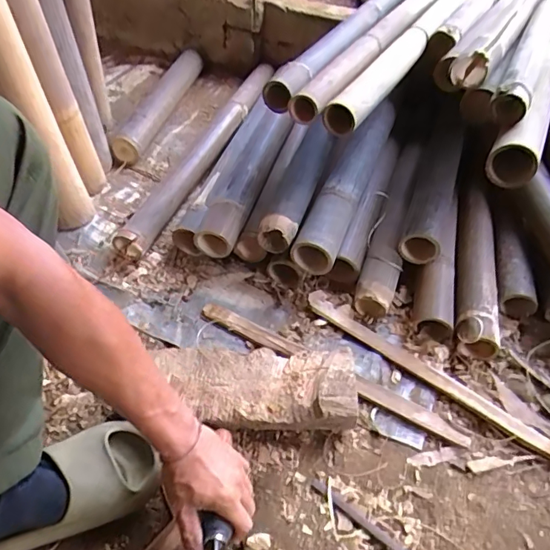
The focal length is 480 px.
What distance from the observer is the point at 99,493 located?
1.707 feet

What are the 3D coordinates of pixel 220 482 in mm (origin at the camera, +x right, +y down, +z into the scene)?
(-55, 212, 491)

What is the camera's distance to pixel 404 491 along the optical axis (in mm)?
581

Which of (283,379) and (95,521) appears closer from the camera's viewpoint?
(95,521)

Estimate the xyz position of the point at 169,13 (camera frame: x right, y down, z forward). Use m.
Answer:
(-0.251, -0.624, 1.150)

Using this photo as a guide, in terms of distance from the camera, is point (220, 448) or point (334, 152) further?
point (334, 152)

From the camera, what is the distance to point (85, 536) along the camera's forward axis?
0.54 m

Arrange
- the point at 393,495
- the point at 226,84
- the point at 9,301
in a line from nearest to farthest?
1. the point at 9,301
2. the point at 393,495
3. the point at 226,84

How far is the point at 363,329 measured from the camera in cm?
73.5

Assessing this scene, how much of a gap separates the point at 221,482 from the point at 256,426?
0.396 ft

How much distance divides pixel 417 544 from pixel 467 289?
37.4cm

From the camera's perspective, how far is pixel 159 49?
1.23 metres

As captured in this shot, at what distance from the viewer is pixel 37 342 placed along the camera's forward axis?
0.41m

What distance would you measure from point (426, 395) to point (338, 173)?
0.38 meters

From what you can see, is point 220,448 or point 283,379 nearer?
point 220,448

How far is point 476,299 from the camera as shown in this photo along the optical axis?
0.73 meters

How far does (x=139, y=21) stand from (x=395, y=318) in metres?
0.98

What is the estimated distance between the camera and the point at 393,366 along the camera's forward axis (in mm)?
693

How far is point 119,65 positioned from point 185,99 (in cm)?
21.1

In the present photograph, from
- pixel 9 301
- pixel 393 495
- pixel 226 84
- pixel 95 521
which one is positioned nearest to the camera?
pixel 9 301

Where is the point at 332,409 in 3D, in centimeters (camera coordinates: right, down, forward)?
(6.9, 16.1, 57.7)

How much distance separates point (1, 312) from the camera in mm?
387

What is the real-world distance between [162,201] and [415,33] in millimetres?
536
